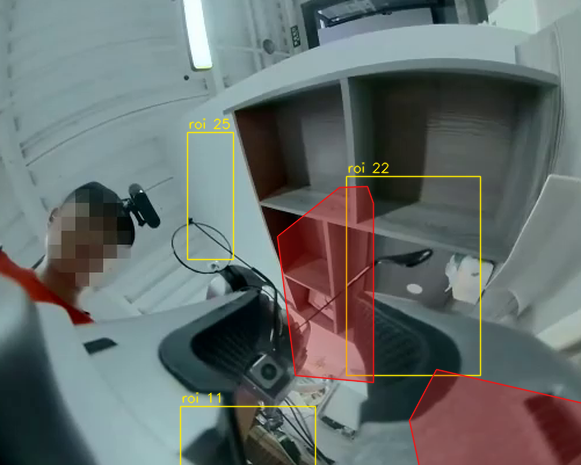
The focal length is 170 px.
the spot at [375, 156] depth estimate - 326 millimetres
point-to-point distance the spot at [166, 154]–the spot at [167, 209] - 579 millimetres
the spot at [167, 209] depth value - 1674 millimetres
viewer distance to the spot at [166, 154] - 1395 millimetres
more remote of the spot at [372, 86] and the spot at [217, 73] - the spot at [217, 73]
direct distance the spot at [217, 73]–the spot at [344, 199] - 2037 millimetres
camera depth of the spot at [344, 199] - 397 millimetres
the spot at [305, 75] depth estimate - 295 millimetres
